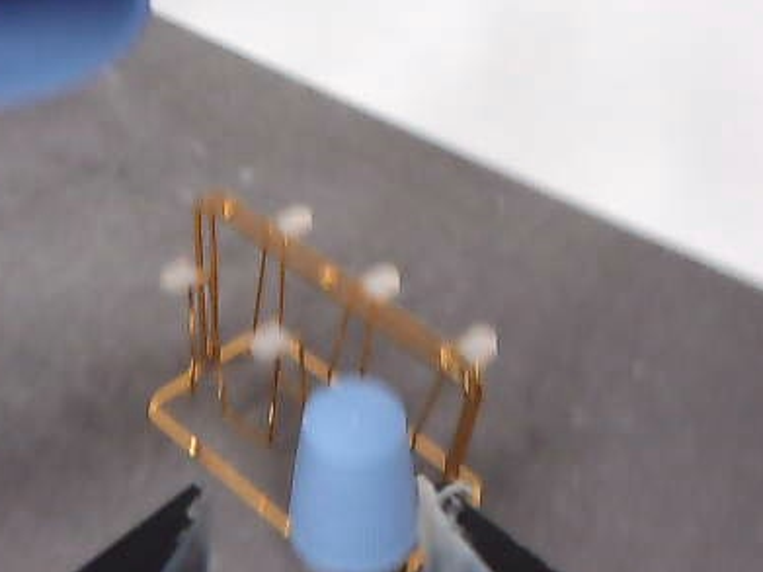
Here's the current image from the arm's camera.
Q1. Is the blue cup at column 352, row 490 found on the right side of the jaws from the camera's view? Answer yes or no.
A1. yes

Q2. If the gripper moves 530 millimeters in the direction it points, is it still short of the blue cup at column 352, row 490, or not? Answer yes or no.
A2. no

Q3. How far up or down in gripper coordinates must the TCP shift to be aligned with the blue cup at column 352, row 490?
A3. down 170 millimeters

